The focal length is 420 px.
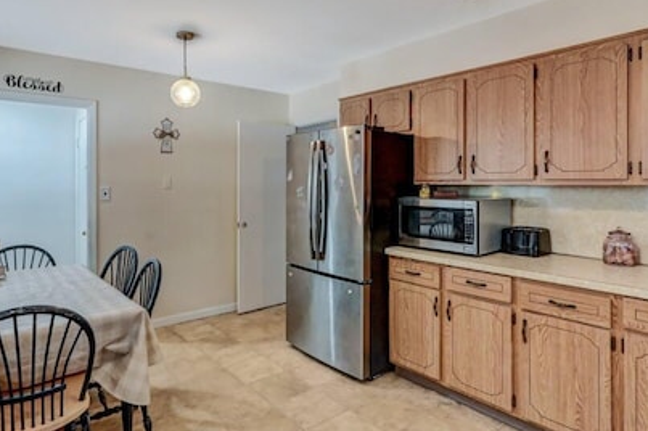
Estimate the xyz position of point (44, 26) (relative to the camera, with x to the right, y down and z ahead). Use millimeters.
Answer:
(-1949, -1322, 2842)

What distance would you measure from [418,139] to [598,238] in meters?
1.32

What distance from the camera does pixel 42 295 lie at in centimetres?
237

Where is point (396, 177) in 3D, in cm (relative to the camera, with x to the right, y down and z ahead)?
(54, -29, 313)

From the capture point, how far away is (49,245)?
4889 millimetres

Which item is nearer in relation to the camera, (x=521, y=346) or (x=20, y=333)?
(x=20, y=333)

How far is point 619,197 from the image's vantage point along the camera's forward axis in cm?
249

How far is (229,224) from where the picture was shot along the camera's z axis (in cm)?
462

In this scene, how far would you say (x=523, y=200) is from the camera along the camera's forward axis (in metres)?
2.91

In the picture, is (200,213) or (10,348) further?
(200,213)

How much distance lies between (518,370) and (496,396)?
0.74 feet

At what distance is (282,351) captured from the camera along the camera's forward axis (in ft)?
11.8

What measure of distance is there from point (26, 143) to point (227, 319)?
3012mm

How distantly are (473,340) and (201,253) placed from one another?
9.38 feet

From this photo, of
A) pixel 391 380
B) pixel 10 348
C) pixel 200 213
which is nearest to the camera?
pixel 10 348

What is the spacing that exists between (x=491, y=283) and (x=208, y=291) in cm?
300

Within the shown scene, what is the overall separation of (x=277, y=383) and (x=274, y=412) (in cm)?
37

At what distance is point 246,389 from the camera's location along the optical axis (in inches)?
116

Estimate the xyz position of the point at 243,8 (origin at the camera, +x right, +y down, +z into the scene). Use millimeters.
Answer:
(-509, -1313, 2578)

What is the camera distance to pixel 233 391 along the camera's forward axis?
293 centimetres

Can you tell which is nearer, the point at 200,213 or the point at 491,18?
the point at 491,18

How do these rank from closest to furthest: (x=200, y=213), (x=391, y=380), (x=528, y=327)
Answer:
(x=528, y=327) → (x=391, y=380) → (x=200, y=213)

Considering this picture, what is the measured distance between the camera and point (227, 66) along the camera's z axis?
3.85 metres
